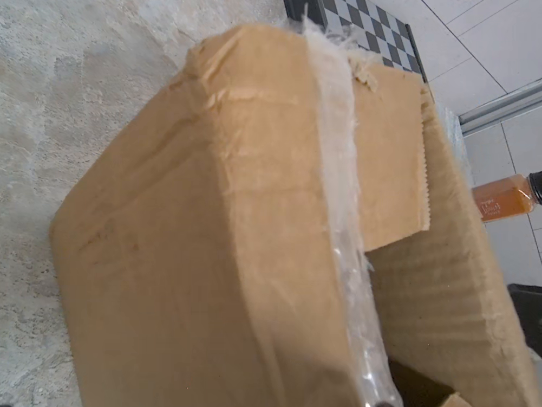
what is distance of the surface at (364, 68) to the camera
a. 72 mm b. 125 mm c. 219 mm d. 383 mm
Answer:
b. 125 mm
is the surface at (254, 137) nearer to camera compared to the surface at (484, 142)
a. No b. Yes
Answer:
b. Yes
please estimate depth for the surface at (372, 34)
a. 1887 mm b. 507 mm c. 978 mm d. 3640 mm
Answer:
b. 507 mm
Tell me how far into the scene the surface at (288, 5) sits, measured from the camera.
a. 311 mm b. 215 mm c. 451 mm
Answer:
c. 451 mm
Distance of the surface at (509, 136) from the lens?
a. 7439 mm b. 797 mm c. 3533 mm d. 1678 mm
Answer:
b. 797 mm
Determine whether the surface at (339, 135) is positioned at a distance of less than 80 mm from the camera.
a. Yes b. No
Answer:
b. No
Roughly how far is the surface at (484, 142) from the surface at (372, 34) in the actual scene?
a. 429 mm b. 788 mm
Answer:
a. 429 mm
